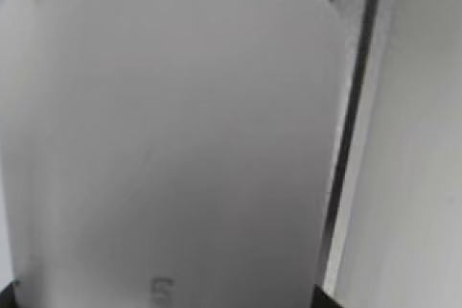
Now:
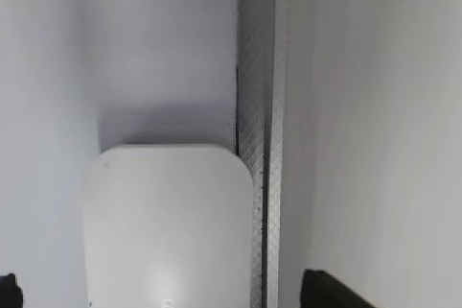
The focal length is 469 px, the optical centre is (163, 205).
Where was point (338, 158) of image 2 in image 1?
out of view
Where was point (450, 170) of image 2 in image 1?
out of view
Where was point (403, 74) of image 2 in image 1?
out of view
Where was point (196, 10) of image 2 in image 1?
out of view
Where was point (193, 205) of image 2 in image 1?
out of view
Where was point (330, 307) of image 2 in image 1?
on the gripper
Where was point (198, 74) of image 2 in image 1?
out of view
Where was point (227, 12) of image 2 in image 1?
out of view
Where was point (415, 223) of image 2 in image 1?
out of view
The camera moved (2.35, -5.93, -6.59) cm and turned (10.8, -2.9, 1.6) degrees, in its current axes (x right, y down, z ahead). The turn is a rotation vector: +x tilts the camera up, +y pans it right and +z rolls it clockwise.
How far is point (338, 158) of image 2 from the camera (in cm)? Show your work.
In image 1: out of view, so can't triangulate
Estimated depth ≈ 19.7 cm
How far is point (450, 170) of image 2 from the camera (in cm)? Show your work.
In image 1: out of view, so can't triangulate
Estimated depth ≈ 19.4 cm
